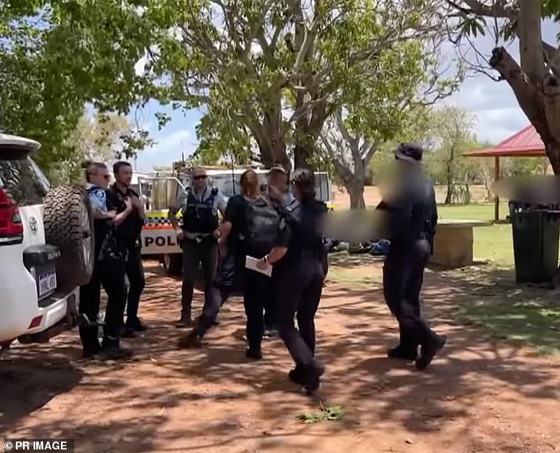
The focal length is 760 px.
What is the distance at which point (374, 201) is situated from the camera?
6.22 metres

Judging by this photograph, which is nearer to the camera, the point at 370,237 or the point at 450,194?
the point at 370,237

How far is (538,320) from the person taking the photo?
326 inches

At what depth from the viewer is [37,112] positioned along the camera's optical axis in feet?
38.0

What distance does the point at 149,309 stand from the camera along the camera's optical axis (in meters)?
9.45

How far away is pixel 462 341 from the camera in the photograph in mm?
7250

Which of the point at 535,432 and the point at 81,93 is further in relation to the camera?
the point at 81,93

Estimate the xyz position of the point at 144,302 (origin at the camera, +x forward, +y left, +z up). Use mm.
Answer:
(10070, 1807, -1012)

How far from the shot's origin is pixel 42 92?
11.1m

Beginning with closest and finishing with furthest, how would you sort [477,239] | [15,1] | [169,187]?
1. [15,1]
2. [169,187]
3. [477,239]

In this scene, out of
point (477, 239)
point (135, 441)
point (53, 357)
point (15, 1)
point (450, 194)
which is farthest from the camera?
point (450, 194)

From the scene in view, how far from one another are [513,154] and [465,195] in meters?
24.7

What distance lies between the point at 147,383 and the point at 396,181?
2.48 m

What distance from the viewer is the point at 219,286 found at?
6664 millimetres

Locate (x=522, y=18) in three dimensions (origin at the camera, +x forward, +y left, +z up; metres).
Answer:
(9.61, -3.08, 2.65)

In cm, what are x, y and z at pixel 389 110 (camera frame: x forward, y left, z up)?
(1772, -258, 271)

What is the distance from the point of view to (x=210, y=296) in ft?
22.6

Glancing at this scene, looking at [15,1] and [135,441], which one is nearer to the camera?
[135,441]

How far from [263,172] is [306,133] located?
3.75 metres

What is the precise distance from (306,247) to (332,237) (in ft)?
1.15

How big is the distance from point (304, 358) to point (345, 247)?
11.7 metres

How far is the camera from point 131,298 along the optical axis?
25.3 ft

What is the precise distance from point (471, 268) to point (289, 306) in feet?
28.3
